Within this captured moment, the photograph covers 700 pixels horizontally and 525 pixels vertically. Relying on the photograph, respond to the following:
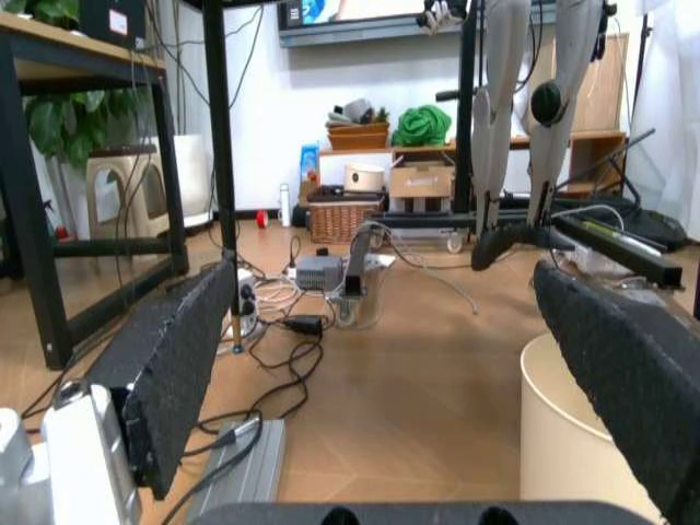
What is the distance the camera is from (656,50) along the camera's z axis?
1730mm

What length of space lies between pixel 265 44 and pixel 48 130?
1364 millimetres

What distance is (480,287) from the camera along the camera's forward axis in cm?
140.6

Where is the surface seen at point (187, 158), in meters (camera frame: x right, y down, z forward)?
(-1.031, -0.496, 2.249)

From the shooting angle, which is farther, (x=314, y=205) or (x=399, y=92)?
(x=399, y=92)

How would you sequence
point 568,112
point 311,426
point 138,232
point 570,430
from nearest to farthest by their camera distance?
point 570,430
point 311,426
point 568,112
point 138,232

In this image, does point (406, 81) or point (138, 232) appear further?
point (406, 81)

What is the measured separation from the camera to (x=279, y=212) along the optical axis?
2461 millimetres

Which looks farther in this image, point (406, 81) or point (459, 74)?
point (406, 81)

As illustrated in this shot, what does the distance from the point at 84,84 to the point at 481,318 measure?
5.658ft

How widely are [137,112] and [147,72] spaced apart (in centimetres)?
112.9

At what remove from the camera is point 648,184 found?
185.8 centimetres

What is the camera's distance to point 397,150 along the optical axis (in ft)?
7.07

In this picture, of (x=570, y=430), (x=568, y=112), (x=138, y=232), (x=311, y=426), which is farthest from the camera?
(x=138, y=232)

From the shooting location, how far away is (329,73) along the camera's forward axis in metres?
2.42

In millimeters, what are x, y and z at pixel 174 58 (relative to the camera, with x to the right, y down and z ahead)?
(-1213, -1058, 2439)

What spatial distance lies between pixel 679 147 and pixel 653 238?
0.37 m

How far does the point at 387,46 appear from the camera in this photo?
2.34 m

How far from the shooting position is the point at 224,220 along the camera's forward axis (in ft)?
3.12

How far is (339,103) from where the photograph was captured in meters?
2.45

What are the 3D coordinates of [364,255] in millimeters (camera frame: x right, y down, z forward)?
(59, -17, 1284)

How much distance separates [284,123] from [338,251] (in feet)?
3.31

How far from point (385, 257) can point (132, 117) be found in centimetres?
192.0
